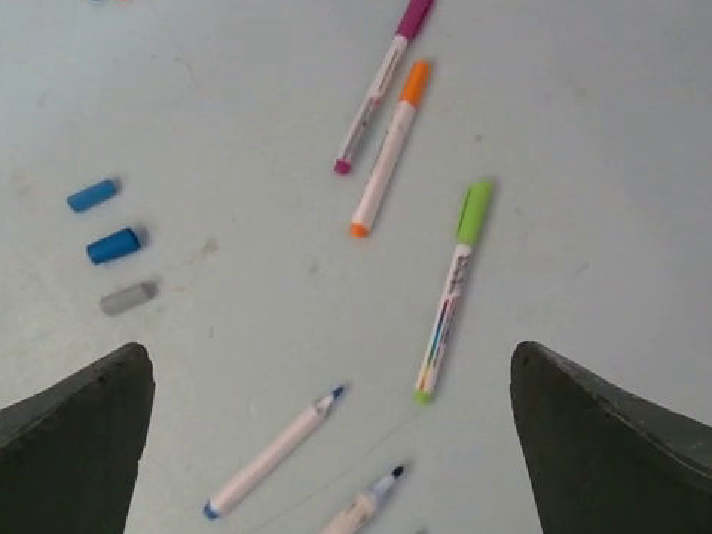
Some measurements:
[request] Distance of the surface at (482, 484) from the lens? Tell me briefly.
[reply] About 37.7cm.
[request] The surface at (78, 377) and the surface at (525, 73): which is further from the camera? Answer in a sentence.
[reply] The surface at (525, 73) is the more distant one.
[request] How far away does the green pen at (446, 301) sit from the point where this was shot? Answer in a sentence.
[reply] It's roughly 39.3cm from the lens.
[request] How far back from the lens is the surface at (659, 530)? Tell me briefly.
[reply] 8.3cm from the camera.
[request] Along the viewing direction, how far away is the surface at (161, 322)? Tell me briefly.
[reply] 41.2cm.
